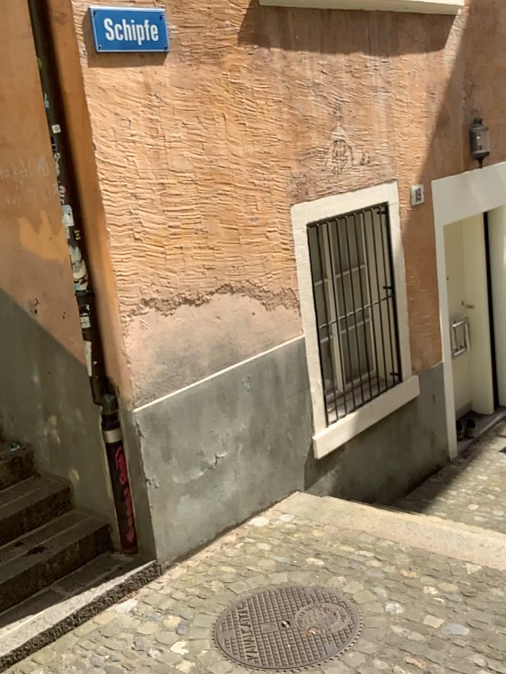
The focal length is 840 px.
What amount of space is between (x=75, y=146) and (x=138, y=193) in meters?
0.42

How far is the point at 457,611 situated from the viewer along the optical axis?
13.2ft

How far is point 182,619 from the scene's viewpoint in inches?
167

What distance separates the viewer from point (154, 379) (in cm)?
464

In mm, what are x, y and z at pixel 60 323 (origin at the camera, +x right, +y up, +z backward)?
(-1058, 73, -4651)

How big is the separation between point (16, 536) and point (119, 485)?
63 cm

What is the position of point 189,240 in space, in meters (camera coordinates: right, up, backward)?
(-0.36, 0.54, -4.75)

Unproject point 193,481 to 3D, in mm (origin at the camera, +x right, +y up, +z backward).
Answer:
(-342, -837, -4939)

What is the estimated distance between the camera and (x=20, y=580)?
14.6ft

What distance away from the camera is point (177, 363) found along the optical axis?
15.7ft

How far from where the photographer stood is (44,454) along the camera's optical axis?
16.6 ft

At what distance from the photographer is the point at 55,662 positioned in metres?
3.98

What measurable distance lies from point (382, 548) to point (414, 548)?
0.17 metres

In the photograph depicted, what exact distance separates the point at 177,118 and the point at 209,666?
2.78m

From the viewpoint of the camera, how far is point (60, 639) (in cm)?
417

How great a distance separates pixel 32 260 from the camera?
470cm
